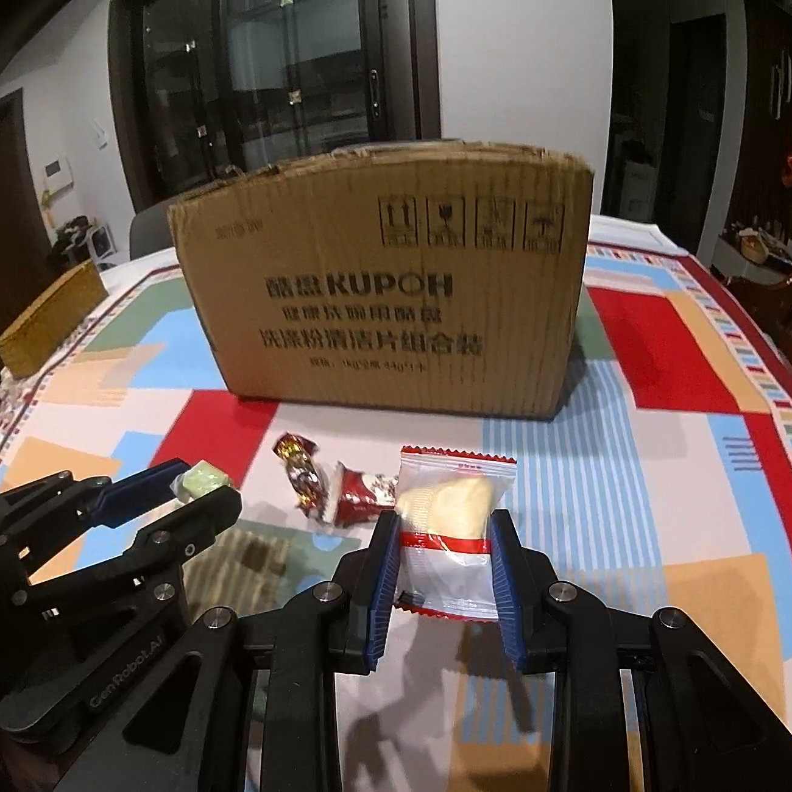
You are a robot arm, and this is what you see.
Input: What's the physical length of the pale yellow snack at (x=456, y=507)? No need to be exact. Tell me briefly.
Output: 3 centimetres or so.
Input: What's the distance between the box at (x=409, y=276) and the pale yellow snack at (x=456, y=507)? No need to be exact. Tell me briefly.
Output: Around 11 centimetres.
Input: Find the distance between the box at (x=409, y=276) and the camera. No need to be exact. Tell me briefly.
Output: About 17 centimetres.
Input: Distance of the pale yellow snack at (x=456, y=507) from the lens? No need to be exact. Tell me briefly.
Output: About 12 centimetres from the camera.
